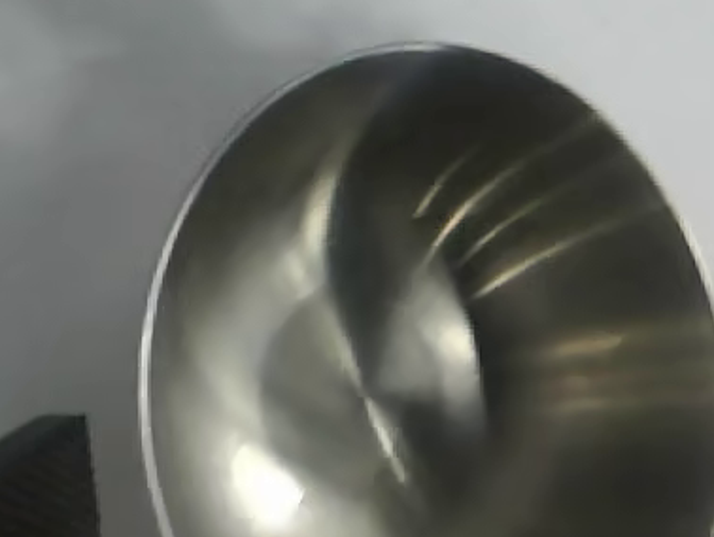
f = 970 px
Compute the depth of the point at (157, 53) in camera coordinates. No need to be exact. Depth: 38 cm.
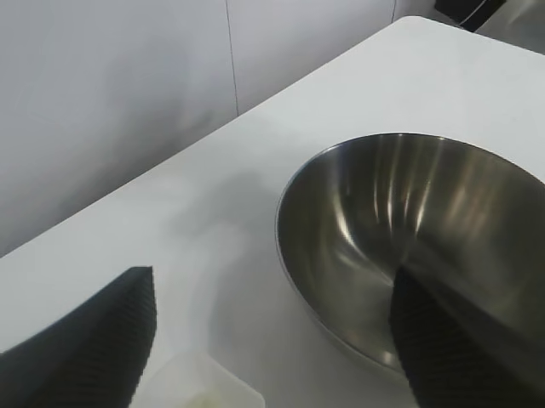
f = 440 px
Compute the depth of the point at (448, 365) in camera coordinates. No need to be exact. Depth: 9 cm.
